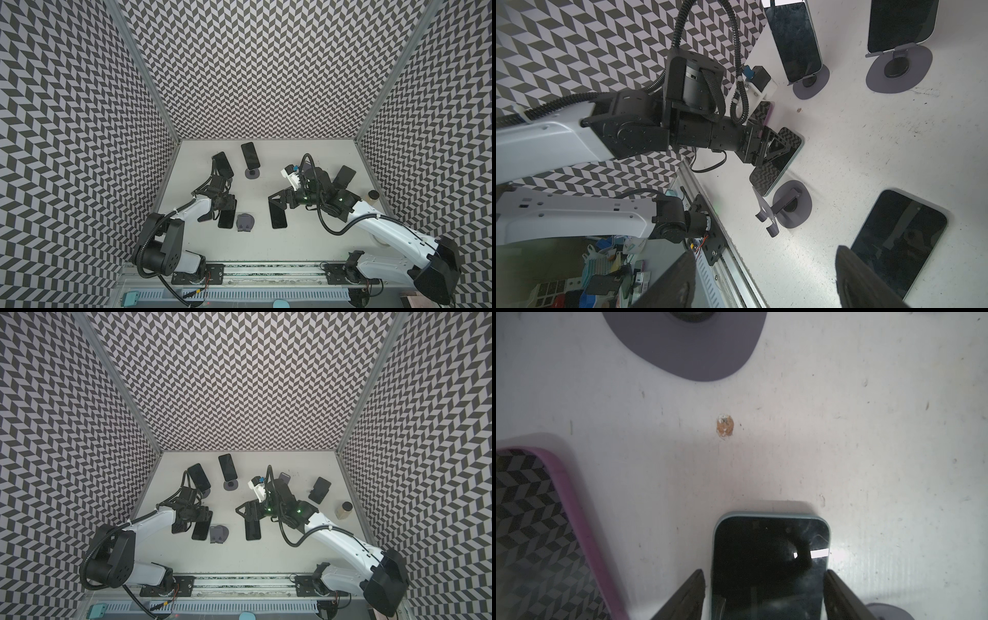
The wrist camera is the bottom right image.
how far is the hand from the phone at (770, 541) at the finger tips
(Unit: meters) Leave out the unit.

0.02

